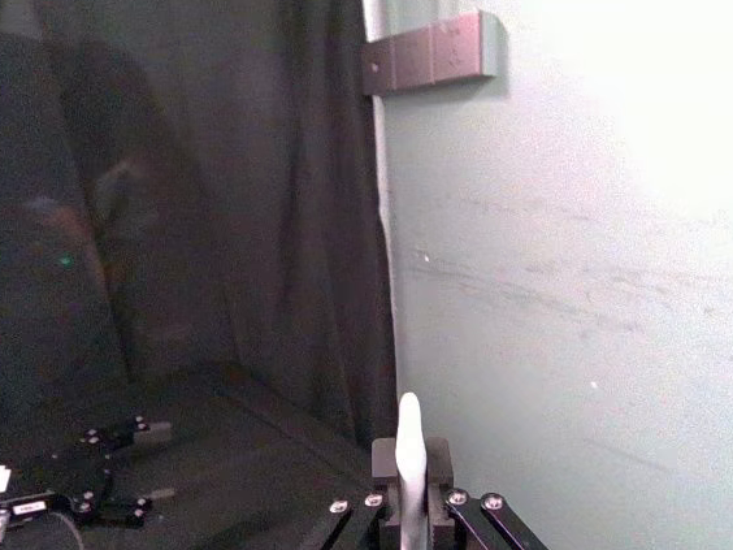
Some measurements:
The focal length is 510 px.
Looking at this photo, what's the depth of point [355, 312], in centimeters? 100.6
Which lies at a shorter distance from the camera: point [51, 27] or point [342, 319]? point [51, 27]
Which one is closer to the lens, point [646, 493] or point [620, 13], in this image? point [620, 13]
